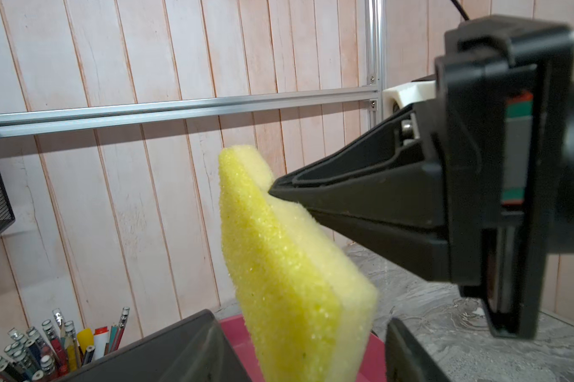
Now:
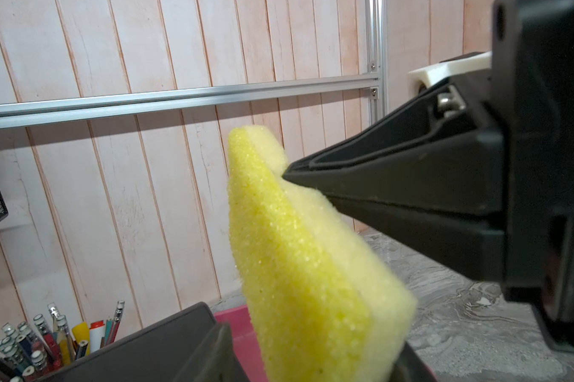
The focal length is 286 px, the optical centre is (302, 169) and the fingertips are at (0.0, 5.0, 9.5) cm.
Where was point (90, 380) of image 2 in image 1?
out of view
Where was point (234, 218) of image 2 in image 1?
[226, 231]
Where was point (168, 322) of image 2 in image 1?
[172, 330]
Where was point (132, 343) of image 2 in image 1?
[135, 350]
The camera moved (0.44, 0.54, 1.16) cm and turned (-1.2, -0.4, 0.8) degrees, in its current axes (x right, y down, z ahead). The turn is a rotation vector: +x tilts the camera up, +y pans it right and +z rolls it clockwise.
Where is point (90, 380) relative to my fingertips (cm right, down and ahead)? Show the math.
In image 1: out of view, so can't triangulate
Depth: about 19.4 cm
Right of the camera: about -14.4 cm
Down from the camera: about 13.5 cm
Offset = (right, down, depth) - fingertips = (-14.4, 13.5, 19.4) - (0.0, 5.0, 9.5) = (-14.4, 8.5, 9.9) cm
Between the fingers? no
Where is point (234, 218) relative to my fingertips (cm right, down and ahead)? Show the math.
In image 1: (226, 231)
Lens distortion: small
With the camera's turn undone = (226, 231) rotated by (1.2, 0.4, -0.8) degrees = (229, 226)
Shift in y = 226 - 218 = 8 px, too small to triangulate
Depth: about 13.5 cm
Right of the camera = (x - centre x) * depth / focal length = (234 - 302) * 13.5 / 286 = -3.2 cm
Down from the camera = (y - centre y) * depth / focal length = (218 - 169) * 13.5 / 286 = 2.3 cm
Offset = (right, down, depth) - fingertips = (-3.2, 2.3, 13.5) - (0.0, 5.0, 9.5) = (-3.2, -2.7, 4.0) cm
Between the fingers? no
